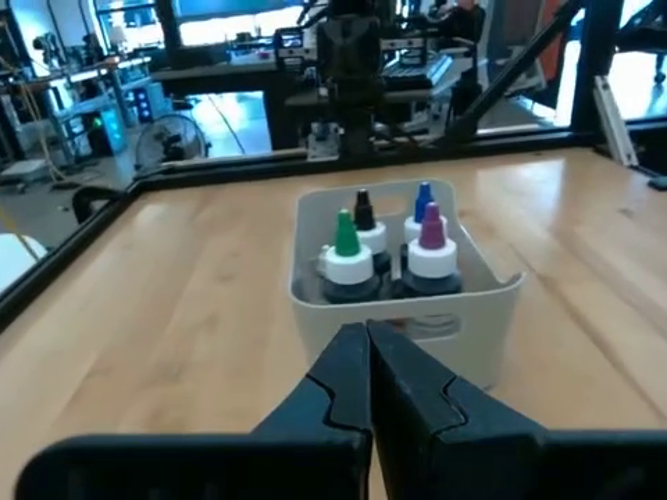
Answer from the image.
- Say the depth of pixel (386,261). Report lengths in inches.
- 11.7 in.
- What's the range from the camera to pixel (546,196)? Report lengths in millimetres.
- The camera is 565 mm from pixel (546,196).
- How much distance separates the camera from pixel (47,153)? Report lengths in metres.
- It's about 4.019 m away.
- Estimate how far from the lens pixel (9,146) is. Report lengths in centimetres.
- Around 399.9 cm.
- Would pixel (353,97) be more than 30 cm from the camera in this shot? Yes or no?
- yes
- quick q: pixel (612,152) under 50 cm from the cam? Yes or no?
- no
